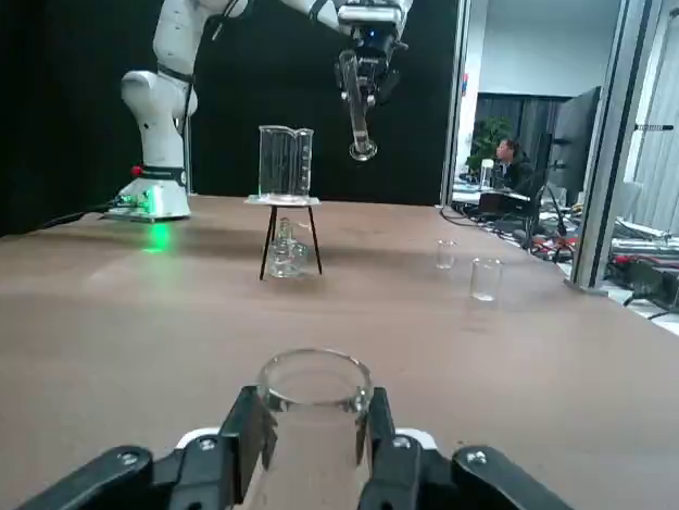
nearest pick (the spot at (464, 17), the spot at (493, 423)) - The spot at (493, 423)
the spot at (51, 37) range from camera - 1014 millimetres
farther-by the spot at (512, 261) vs the spot at (494, 388) - 533 millimetres
the spot at (143, 438) z-depth - 311 millimetres
depth reading for the spot at (612, 141) - 677 millimetres
the spot at (494, 388) to the spot at (464, 17) straight line - 1703 millimetres
